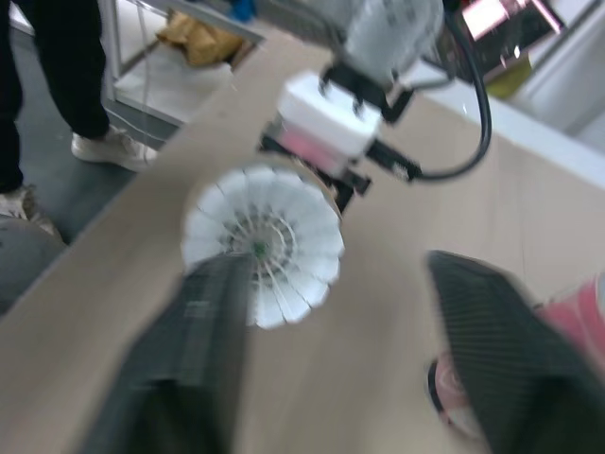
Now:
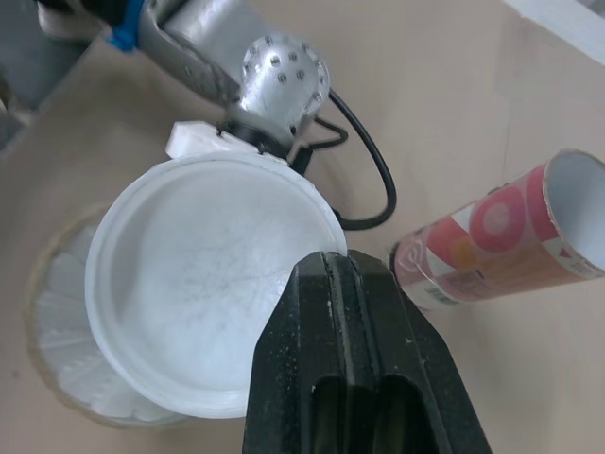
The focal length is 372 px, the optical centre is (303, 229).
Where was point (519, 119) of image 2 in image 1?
[529, 230]
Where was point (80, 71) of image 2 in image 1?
[122, 197]
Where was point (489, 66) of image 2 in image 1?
[492, 183]
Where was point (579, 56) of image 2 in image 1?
[570, 172]
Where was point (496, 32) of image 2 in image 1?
[493, 154]
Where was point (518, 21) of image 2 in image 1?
[510, 144]
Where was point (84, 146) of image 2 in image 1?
[119, 267]
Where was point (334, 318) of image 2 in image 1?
on the gripper
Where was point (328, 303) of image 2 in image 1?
on the gripper
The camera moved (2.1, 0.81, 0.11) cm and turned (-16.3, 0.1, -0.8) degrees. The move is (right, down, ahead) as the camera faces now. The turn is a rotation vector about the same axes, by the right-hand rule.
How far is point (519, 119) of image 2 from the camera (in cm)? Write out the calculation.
In image 1: (529, 230)
Lens distortion: small
With the camera's turn undone = (529, 230) rotated by (16.3, -0.1, 0.8) degrees = (538, 125)
Disparity in x = 538 - 519 = 19 px
Pixels from centre = 538 - 303 = 235 px
Depth = (focal length × move right - pixels from centre × move ahead) / disparity = (372 × 2.1 - 235 × 0.11) / 19 = (781.2 - 25.85) / 19 = 755.35 / 19 = 39.8 cm
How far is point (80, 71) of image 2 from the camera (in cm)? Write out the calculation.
In image 1: (122, 197)
Lens distortion: small
With the camera's turn undone = (122, 197) rotated by (16.3, -0.1, 0.8) degrees = (110, 82)
Disparity in x = 110 - 80 = 30 px
Pixels from centre = 110 - 303 = -193 px
Depth = (focal length × move right - pixels from centre × move ahead) / disparity = (372 × 2.1 - (-193) × 0.11) / 30 = (781.2 - (-21.23)) / 30 = 802.43 / 30 = 26.7 cm
